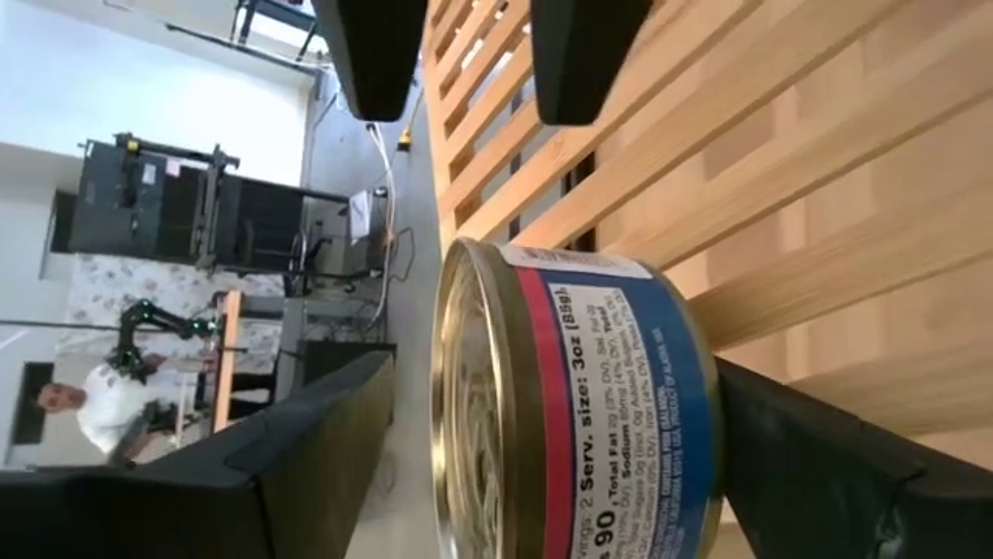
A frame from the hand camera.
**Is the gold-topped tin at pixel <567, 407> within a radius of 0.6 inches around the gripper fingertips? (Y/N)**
N.

